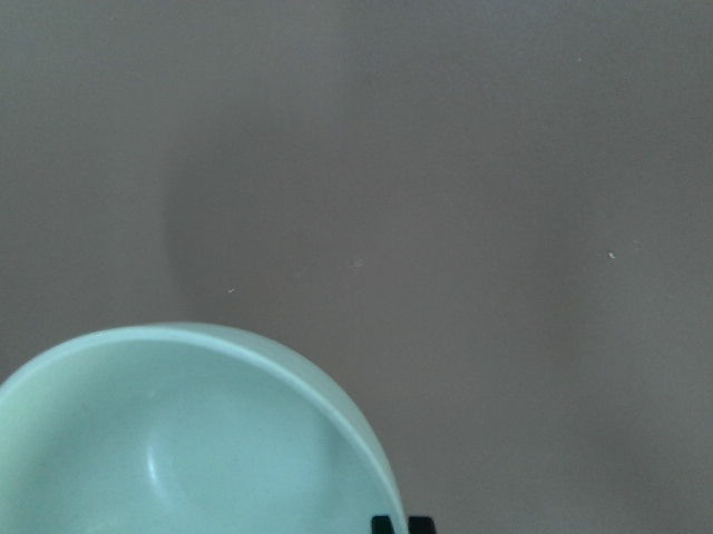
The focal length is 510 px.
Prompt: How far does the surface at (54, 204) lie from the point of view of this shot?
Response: Estimated at 32.5 cm.

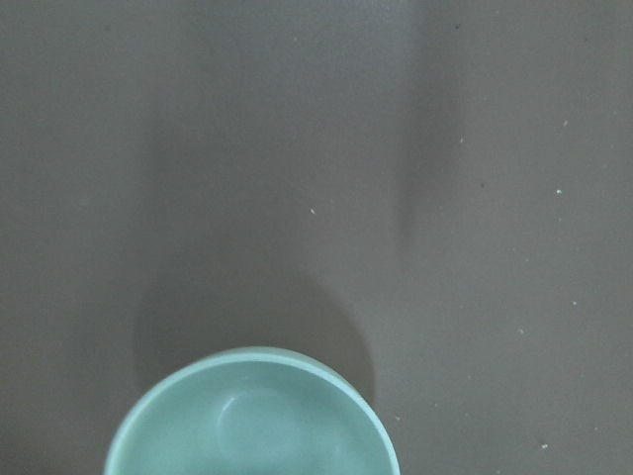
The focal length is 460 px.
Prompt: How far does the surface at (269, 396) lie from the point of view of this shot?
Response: Estimated at 25.8 cm.

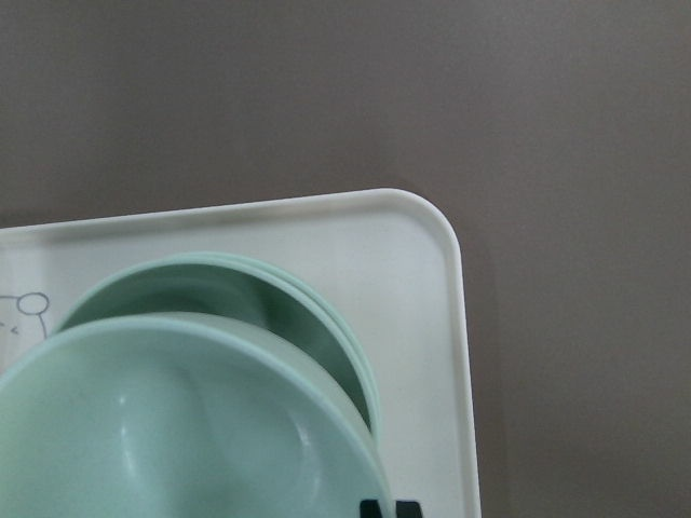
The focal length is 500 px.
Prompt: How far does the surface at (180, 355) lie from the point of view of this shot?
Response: Estimated at 19.8 cm.

